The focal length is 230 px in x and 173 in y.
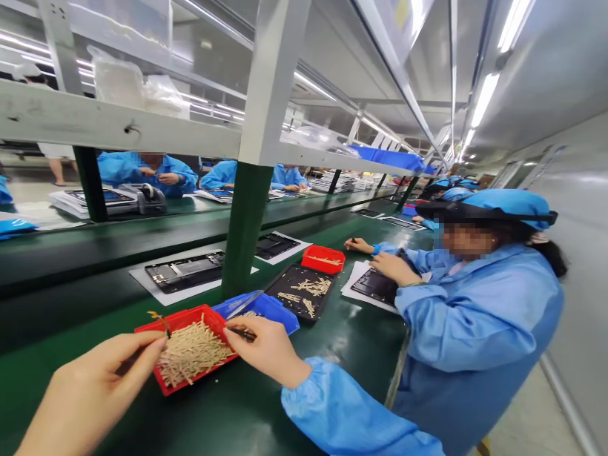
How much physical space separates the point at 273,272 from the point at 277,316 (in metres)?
0.227

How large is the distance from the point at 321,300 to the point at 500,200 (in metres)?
0.507

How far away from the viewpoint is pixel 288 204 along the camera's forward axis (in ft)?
5.824

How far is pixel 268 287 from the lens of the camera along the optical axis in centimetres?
58.5

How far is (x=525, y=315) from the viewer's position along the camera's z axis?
1.447 feet

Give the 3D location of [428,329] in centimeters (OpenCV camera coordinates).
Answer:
(23.1, 25.1, 43.9)

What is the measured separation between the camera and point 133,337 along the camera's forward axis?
202mm

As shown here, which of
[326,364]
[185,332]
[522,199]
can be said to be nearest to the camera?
[326,364]

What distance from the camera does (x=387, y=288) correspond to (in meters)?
0.704

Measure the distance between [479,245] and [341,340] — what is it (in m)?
0.462

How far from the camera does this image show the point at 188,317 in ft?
1.321

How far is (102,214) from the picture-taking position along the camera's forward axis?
775mm

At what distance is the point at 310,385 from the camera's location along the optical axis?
27.4 centimetres

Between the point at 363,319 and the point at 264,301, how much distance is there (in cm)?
24.8

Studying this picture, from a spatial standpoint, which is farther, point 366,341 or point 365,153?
point 365,153

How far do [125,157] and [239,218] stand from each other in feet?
3.630

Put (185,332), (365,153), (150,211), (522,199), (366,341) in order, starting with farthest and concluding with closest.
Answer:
(365,153), (150,211), (522,199), (366,341), (185,332)

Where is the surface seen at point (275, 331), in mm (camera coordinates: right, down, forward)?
(-41, 194, 314)

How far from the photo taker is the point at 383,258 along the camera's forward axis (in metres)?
0.629

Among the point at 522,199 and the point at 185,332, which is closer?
the point at 185,332

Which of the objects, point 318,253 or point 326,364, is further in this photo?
point 318,253

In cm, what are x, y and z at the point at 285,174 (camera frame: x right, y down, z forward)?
(-19.2, -68.8, 232.8)

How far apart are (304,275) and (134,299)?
426mm
